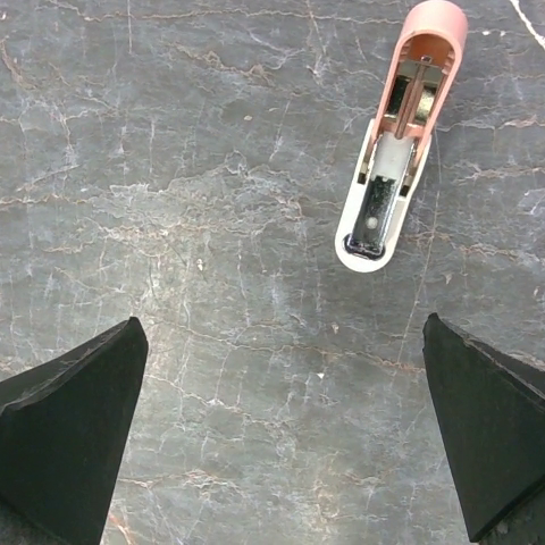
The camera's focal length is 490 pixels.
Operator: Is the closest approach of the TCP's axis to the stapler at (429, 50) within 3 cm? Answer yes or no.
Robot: No
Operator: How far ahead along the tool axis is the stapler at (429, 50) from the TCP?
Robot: 7.8 cm
